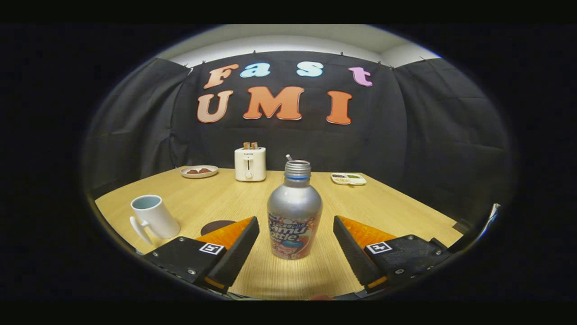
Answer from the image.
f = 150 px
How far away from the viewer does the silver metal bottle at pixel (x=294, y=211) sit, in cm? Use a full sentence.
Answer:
The distance from the camera to the silver metal bottle at pixel (x=294, y=211) is 16 centimetres.
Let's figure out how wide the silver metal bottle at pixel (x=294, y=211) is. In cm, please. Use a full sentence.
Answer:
The real-world width of the silver metal bottle at pixel (x=294, y=211) is close to 7 centimetres.
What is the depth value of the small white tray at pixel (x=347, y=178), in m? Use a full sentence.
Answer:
The depth of the small white tray at pixel (x=347, y=178) is 0.68 metres.
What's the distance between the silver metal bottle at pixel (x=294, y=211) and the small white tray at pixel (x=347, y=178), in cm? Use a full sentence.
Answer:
The silver metal bottle at pixel (x=294, y=211) and the small white tray at pixel (x=347, y=178) sit about 58 centimetres from each other.
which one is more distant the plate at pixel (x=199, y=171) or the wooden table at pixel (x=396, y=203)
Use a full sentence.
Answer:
From the camera's viewpoint, the farther of the plate at pixel (x=199, y=171) and the wooden table at pixel (x=396, y=203) is the plate.
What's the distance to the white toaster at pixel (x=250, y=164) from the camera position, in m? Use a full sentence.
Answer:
The white toaster at pixel (x=250, y=164) appears at a camera distance of 0.63 metres.
